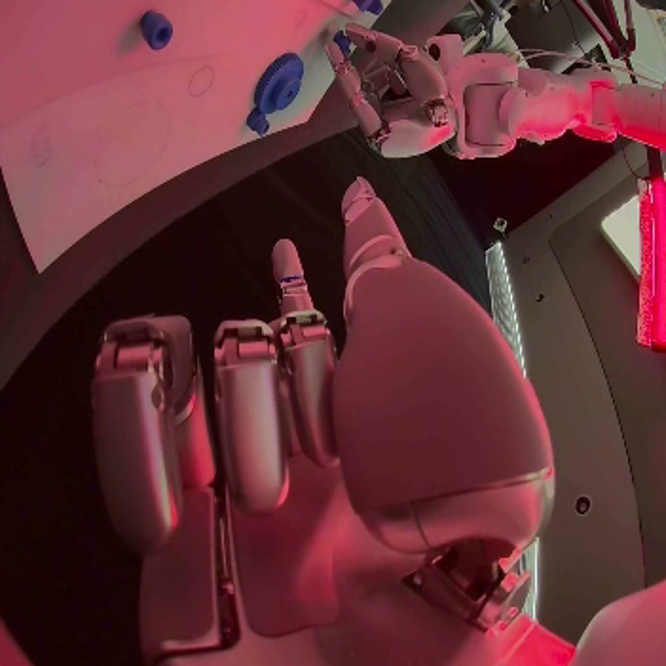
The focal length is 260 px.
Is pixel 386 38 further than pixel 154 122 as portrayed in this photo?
Yes

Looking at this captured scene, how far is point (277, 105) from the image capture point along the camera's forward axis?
21.6 cm

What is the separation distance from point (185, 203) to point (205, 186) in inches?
1.38

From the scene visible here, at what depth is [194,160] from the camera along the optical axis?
0.686 feet

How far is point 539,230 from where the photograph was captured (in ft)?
7.010

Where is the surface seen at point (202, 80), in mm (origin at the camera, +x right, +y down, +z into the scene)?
(-102, -145, 138)

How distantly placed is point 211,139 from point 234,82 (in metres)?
0.056

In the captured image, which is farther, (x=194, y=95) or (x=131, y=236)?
(x=131, y=236)

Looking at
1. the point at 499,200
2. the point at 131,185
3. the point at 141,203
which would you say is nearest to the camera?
the point at 131,185

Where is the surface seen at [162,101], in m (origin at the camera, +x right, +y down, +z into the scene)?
(-0.121, -0.121, 0.124)

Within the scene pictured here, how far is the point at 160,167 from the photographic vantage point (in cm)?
17.6

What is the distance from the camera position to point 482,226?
2633 millimetres

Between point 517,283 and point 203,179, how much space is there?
110.79 inches

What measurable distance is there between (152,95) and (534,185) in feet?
10.842

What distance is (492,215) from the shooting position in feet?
8.248

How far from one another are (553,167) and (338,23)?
10.334 feet

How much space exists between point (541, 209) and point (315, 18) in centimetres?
331.9

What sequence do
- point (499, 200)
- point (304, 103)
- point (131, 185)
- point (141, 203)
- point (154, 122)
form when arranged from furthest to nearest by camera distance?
point (499, 200) → point (304, 103) → point (141, 203) → point (131, 185) → point (154, 122)

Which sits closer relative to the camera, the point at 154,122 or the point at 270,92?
the point at 154,122

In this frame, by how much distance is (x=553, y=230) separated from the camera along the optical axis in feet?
6.511

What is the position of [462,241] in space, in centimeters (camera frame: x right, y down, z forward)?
(126.2, -69.7, 222.9)

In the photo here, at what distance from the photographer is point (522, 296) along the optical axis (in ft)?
6.767

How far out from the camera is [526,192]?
2.187 m
